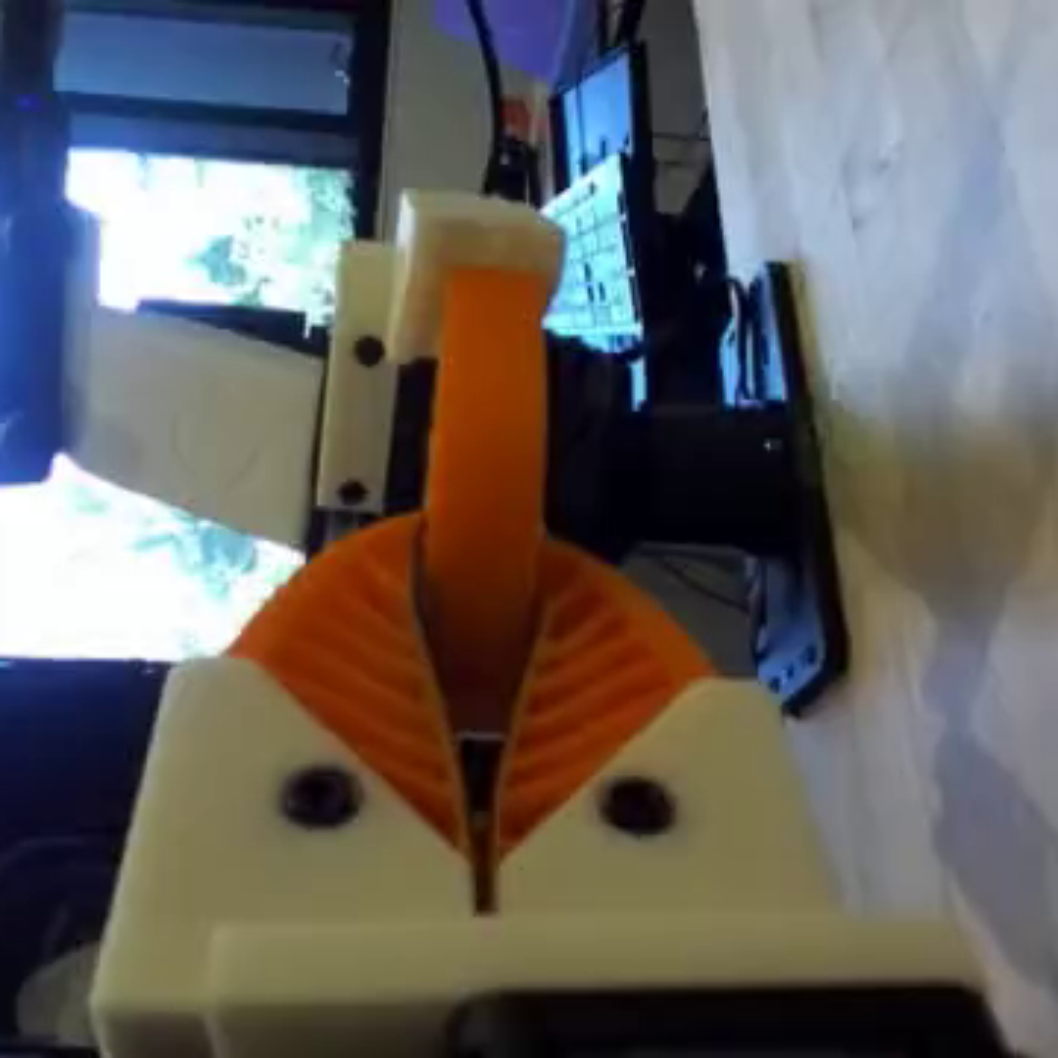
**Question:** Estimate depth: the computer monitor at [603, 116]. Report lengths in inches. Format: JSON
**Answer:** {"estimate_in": 33.9}

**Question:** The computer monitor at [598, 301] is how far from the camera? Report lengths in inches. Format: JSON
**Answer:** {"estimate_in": 34.6}

